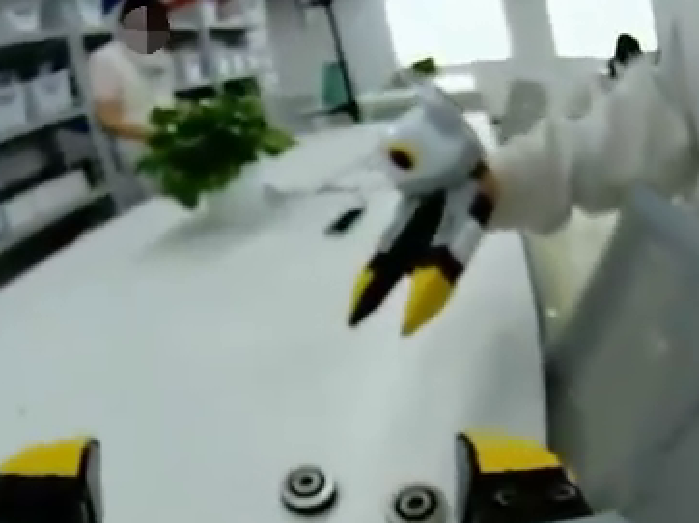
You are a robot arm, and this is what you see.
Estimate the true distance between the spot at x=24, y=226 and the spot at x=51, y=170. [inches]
27.5 in

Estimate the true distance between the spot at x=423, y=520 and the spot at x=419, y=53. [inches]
205.4 in

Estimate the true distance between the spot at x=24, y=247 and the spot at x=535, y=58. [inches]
217.0 in

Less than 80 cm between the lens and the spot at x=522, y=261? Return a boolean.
true

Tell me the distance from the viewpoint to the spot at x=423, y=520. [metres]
0.240 m

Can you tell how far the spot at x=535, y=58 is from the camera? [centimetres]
421.9 cm

